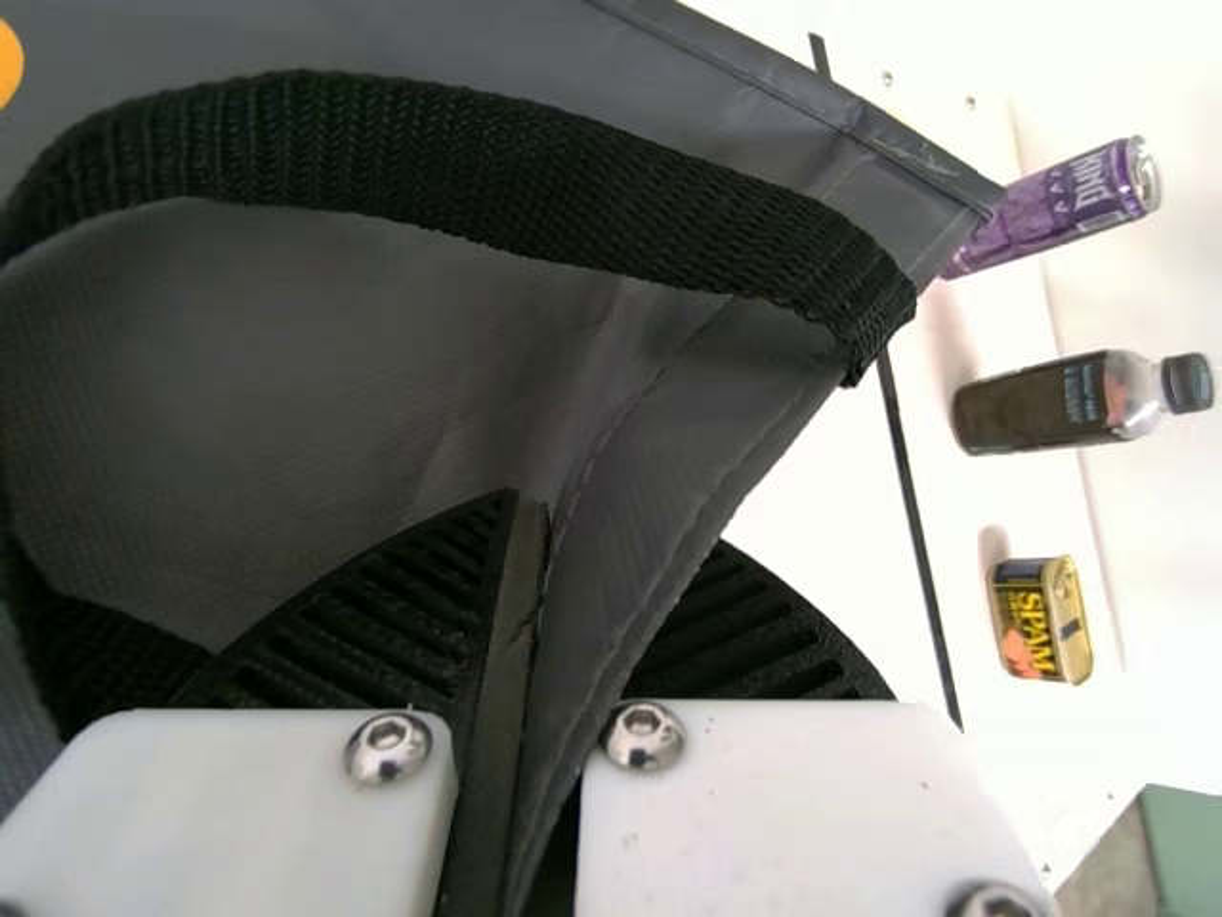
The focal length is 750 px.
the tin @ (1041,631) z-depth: 56.8 cm
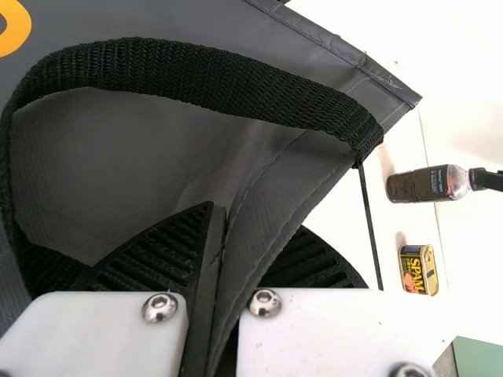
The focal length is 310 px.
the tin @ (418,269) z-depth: 58.8 cm
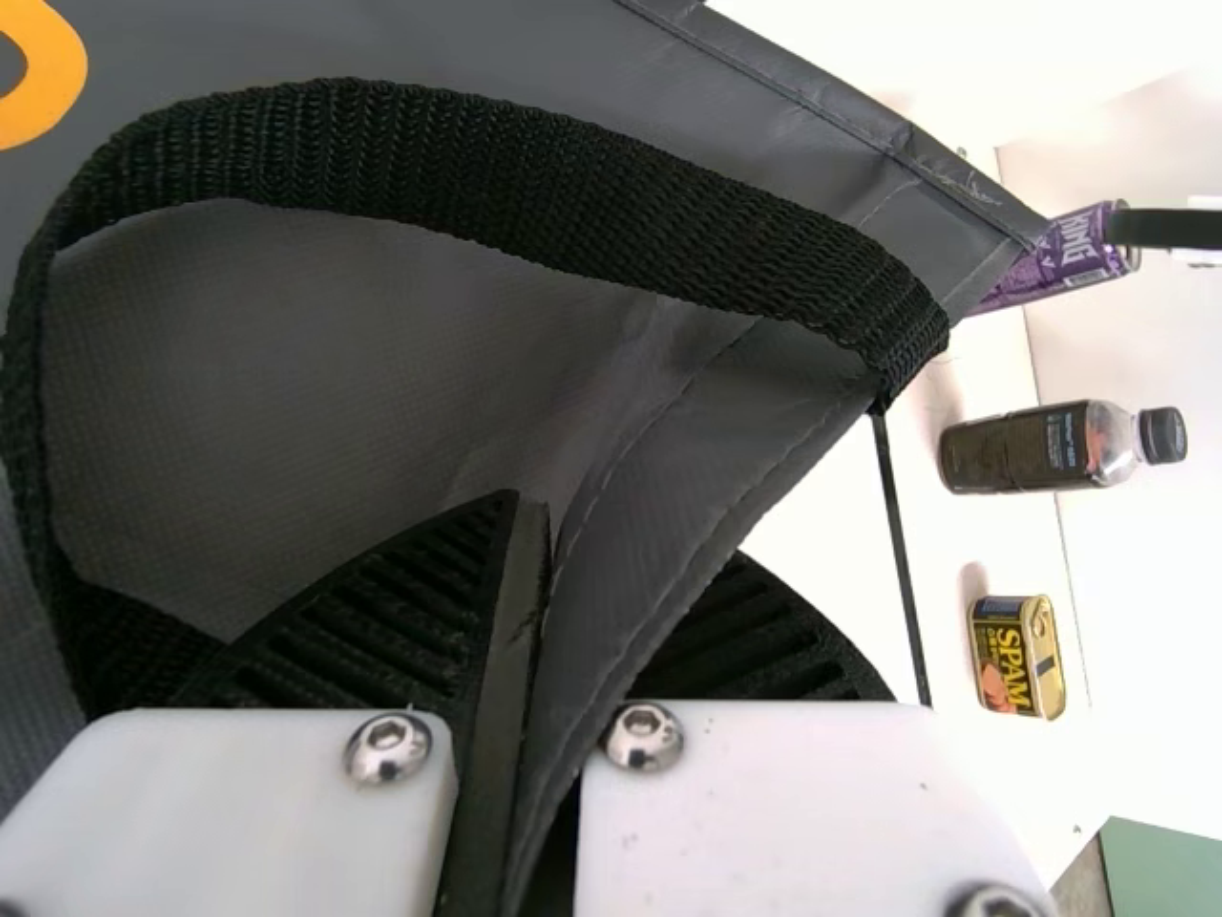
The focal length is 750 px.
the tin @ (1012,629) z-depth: 58.9 cm
